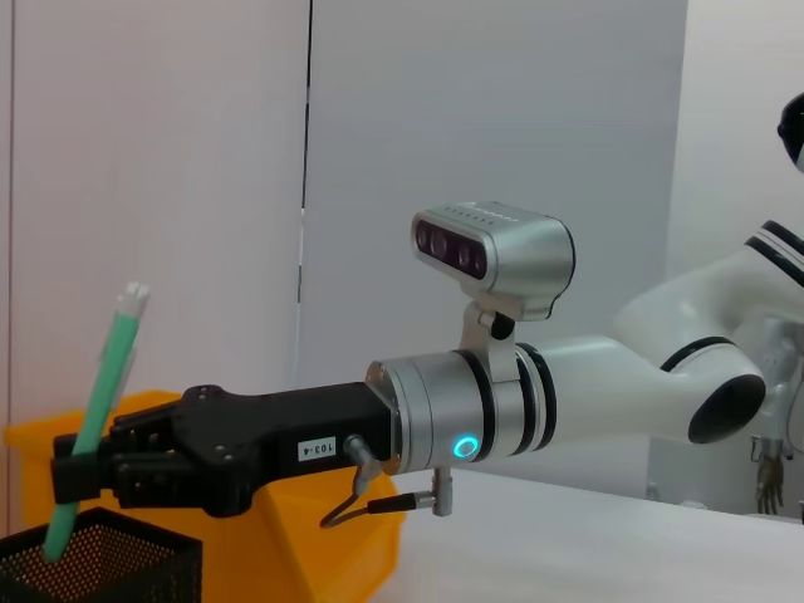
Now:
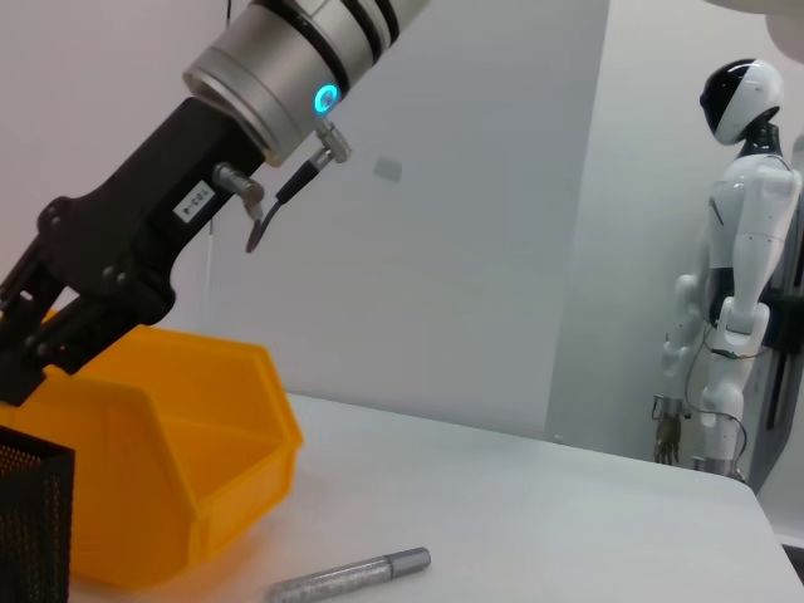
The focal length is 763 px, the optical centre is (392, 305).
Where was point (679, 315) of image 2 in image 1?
[772, 351]
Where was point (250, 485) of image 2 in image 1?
[360, 563]
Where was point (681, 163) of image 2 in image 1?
[762, 195]
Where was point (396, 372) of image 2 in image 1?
hidden
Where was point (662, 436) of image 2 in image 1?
[764, 479]
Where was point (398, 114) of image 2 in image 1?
[476, 177]
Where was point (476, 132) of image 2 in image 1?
[555, 189]
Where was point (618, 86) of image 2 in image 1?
[690, 121]
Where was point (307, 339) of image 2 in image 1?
hidden
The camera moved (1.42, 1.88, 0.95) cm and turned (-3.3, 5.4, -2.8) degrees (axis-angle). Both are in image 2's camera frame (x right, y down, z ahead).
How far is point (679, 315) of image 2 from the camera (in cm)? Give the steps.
Same point in image 1: (772, 351)
Lens distortion: small
Without the rotation = (772, 351) rotated by (3.3, -5.4, 2.8) degrees = (684, 322)
Shift in y = 322 - 315 = 7 px, too small to triangulate
Depth ≈ 224.7 cm
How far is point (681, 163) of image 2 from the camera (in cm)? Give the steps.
Same point in image 1: (762, 195)
Lens distortion: small
Without the rotation = (762, 195) rotated by (3.3, -5.4, 2.8) degrees = (685, 171)
Shift in y = 171 - 163 = 8 px, too small to triangulate
Depth ≈ 242.8 cm
